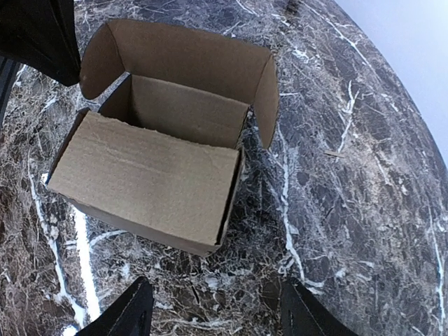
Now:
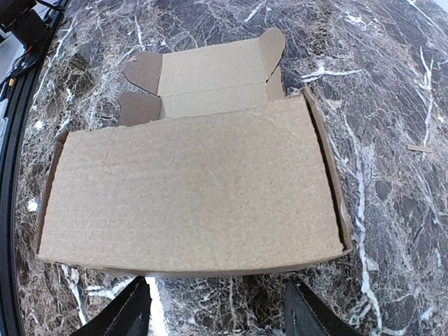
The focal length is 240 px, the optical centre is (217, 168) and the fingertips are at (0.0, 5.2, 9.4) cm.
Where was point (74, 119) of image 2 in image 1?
[60, 100]
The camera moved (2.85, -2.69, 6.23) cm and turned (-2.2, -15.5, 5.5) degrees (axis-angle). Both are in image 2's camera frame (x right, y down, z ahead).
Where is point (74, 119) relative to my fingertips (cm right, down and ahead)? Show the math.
Match in image 1: (60, 100)
Lens distortion: too large to triangulate
Estimated depth ≈ 23.8 cm
Right of the camera ≈ -16.4 cm
Down from the camera ≈ -5.6 cm
Offset = (right, down, depth) - fingertips = (-16.4, -5.6, 23.8) - (0.0, 5.2, 9.4) = (-16.4, -10.8, 14.4) cm
If I closed now, would that point be between the fingertips? no
